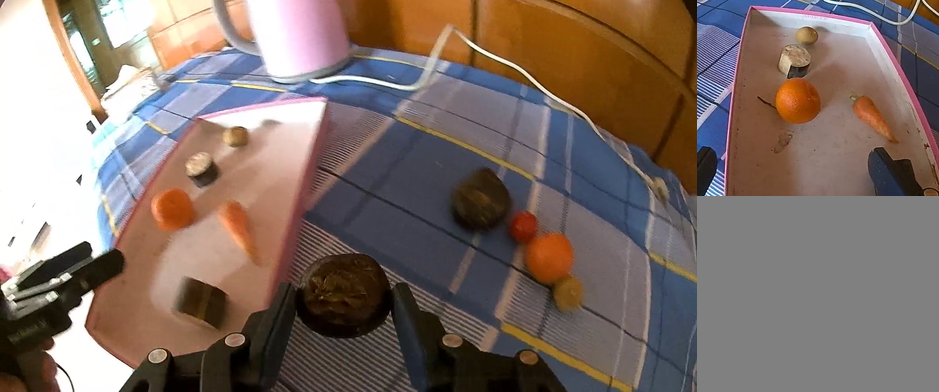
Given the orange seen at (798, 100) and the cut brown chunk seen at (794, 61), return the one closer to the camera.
orange

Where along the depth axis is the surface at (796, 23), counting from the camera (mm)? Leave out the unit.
292

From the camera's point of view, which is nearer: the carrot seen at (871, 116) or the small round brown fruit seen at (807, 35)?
carrot

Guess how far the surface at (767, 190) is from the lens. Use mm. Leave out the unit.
151

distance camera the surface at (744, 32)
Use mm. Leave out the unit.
220

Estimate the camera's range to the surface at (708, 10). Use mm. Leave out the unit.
292

